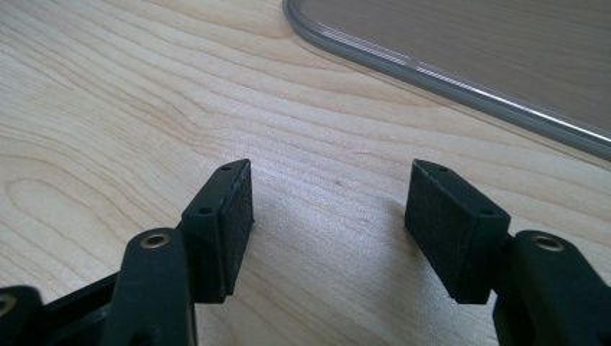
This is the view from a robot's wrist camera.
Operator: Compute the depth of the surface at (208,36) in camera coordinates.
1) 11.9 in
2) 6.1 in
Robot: 2
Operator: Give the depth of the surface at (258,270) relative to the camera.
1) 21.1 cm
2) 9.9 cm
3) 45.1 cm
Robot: 2
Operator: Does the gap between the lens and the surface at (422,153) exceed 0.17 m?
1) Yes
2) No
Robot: 2
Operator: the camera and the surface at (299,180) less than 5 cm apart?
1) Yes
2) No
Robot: 2
